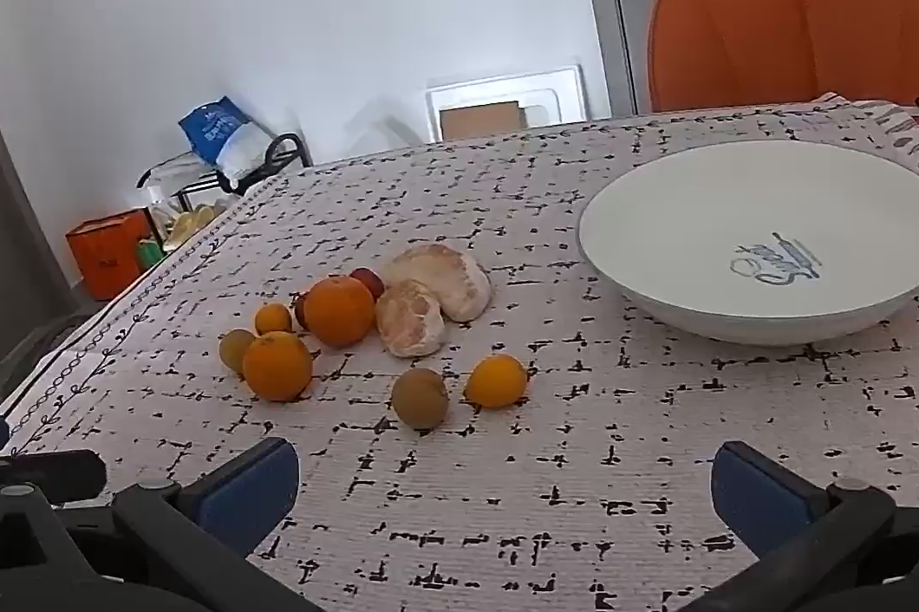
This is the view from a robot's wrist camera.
Prompt: I'd like the distance from the camera to the small orange located at x=277, y=368.
Options: 8.3 cm | 16.4 cm | 32.3 cm | 63.8 cm
Response: 32.3 cm

Prompt: How much is the width of the dull green-brown fruit located at x=418, y=396?
Options: 1.5 cm | 4.5 cm | 2.6 cm
Response: 2.6 cm

